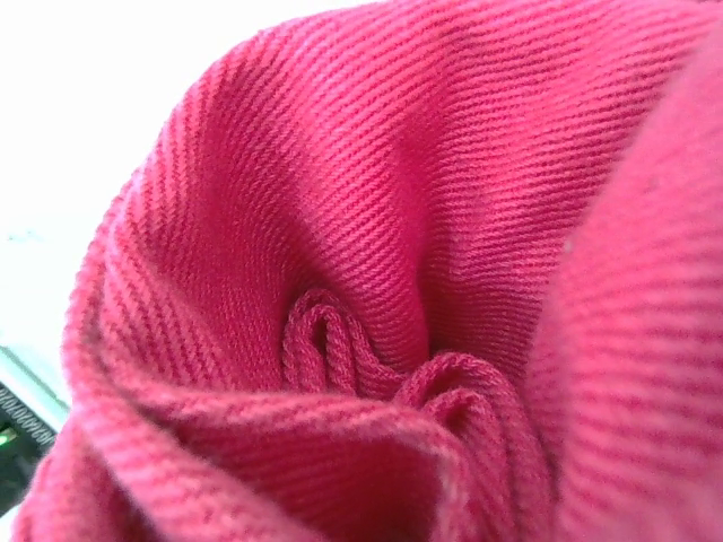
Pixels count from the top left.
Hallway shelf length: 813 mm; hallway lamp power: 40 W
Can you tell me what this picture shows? It shows a close-up of folded, bunched-up pinkish-red ribbed cloth against a bright white background.
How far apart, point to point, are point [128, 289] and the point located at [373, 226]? Somewhere around 40 mm.
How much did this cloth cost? The photo can't tell.
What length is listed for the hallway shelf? 813 mm
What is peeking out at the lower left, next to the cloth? A dark object with pale markings along its edge is next to the cloth.
